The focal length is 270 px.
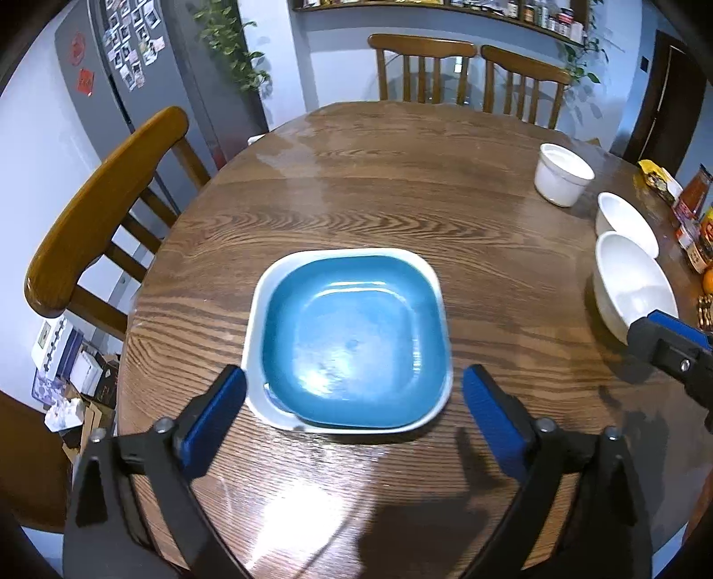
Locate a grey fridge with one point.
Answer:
[134, 80]

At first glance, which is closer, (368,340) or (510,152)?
(368,340)

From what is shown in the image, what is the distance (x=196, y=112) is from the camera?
2.353ft

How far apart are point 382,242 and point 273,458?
212mm

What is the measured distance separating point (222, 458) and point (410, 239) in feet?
0.842

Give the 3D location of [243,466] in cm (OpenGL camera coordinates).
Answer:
(-8.3, -12.9, -15.8)

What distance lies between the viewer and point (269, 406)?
0.170 meters

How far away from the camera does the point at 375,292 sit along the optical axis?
0.215 m

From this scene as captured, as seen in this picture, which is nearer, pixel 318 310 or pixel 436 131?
pixel 318 310

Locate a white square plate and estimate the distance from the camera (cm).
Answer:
(259, 312), 19.5 cm

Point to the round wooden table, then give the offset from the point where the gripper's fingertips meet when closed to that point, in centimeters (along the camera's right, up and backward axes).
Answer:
(401, 187), offset (5.3, 15.9, -17.8)

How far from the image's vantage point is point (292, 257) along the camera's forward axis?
0.221 meters

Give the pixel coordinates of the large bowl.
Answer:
[633, 285]

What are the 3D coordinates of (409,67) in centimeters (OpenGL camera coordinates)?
(21.0, 90.3, -81.1)

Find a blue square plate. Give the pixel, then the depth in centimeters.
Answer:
[352, 339], 20.0 centimeters

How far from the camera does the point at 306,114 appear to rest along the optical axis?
47.6 cm

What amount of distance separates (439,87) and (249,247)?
1074 mm

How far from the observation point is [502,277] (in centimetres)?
23.0

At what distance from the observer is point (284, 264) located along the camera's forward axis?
8.57 inches

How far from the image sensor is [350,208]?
0.293 metres

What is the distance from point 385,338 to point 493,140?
0.411 m

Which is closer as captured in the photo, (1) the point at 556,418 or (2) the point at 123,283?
(1) the point at 556,418
